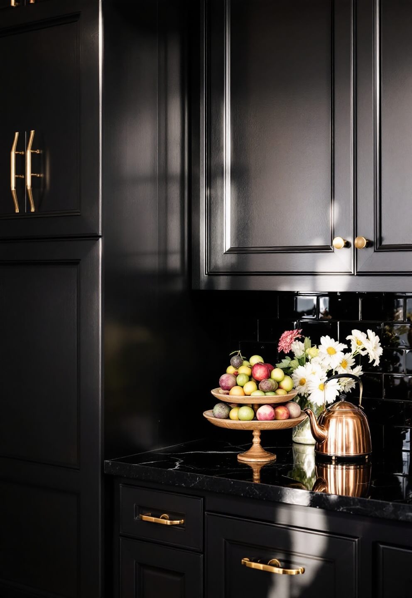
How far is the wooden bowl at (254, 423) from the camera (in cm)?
202.3
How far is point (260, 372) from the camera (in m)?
2.123
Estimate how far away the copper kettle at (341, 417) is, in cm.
207.4
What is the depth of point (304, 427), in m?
2.342
